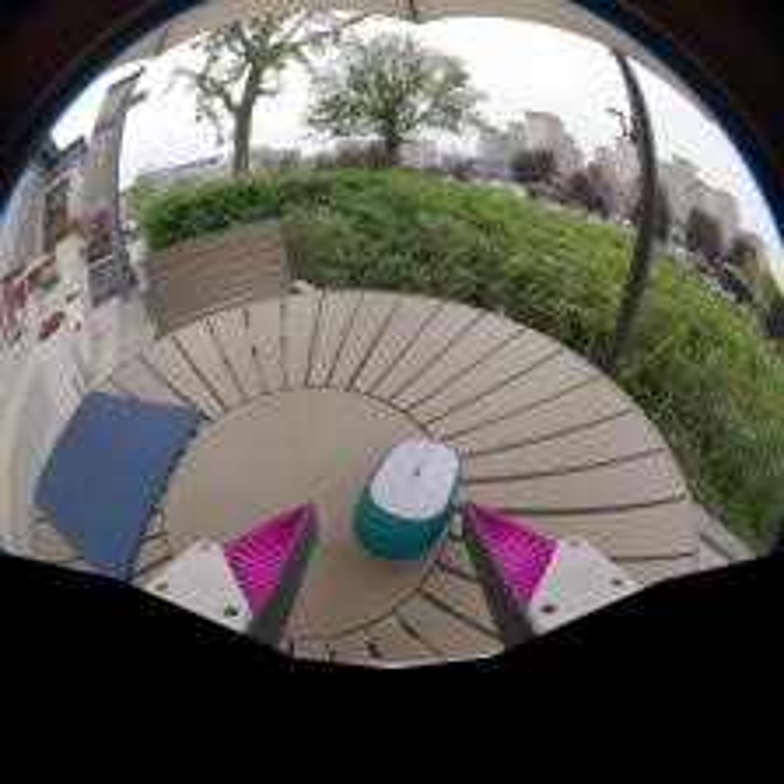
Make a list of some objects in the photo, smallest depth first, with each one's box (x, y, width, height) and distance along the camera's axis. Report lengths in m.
1. teal and white computer mouse: [354, 438, 108, 122], 0.179 m
2. brown slatted chair: [147, 220, 154, 116], 0.737 m

